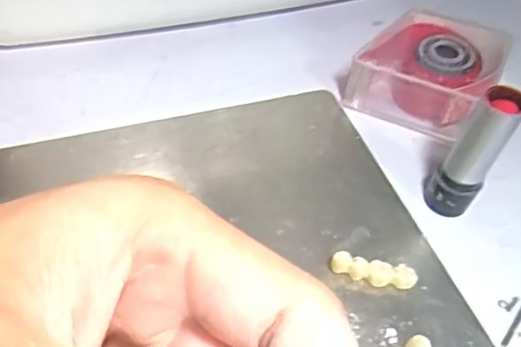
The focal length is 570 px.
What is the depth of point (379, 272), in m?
0.221
